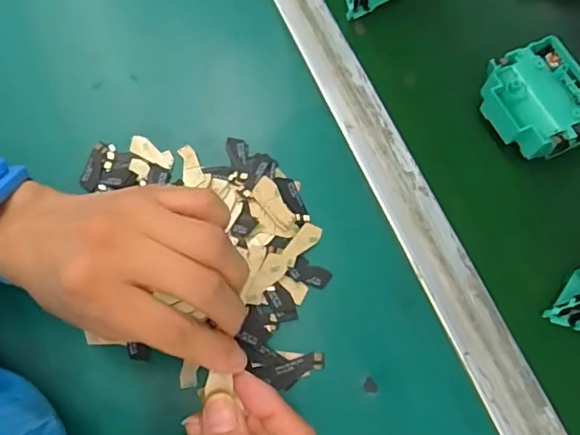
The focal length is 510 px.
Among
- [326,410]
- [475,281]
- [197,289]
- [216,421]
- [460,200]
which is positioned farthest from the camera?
[460,200]

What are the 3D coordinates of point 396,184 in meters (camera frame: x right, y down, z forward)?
(0.075, -0.023, 0.365)

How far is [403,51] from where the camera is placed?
0.41 meters

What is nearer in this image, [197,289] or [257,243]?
[197,289]

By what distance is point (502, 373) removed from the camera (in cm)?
32.5

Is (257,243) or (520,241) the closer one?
(257,243)

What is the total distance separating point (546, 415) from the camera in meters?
0.32

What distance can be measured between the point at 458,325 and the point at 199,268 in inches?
7.66

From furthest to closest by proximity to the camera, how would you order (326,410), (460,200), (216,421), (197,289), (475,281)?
(460,200) > (475,281) > (326,410) > (216,421) > (197,289)

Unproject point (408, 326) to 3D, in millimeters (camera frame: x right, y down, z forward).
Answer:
(76, 70, 333)

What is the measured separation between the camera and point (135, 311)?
0.676 ft

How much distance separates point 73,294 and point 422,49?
326mm

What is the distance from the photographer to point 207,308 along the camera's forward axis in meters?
0.21

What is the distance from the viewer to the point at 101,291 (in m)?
0.20

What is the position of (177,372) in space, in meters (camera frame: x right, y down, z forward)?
(-0.070, 0.096, 0.316)

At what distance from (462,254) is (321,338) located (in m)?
0.11

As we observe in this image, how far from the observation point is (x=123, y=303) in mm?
204

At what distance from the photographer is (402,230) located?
35.6 cm

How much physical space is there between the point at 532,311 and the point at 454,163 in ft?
0.38

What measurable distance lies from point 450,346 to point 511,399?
0.05 m

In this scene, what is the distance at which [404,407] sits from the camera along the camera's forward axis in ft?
1.03

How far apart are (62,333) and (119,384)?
49 mm

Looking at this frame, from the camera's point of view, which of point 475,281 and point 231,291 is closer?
point 231,291
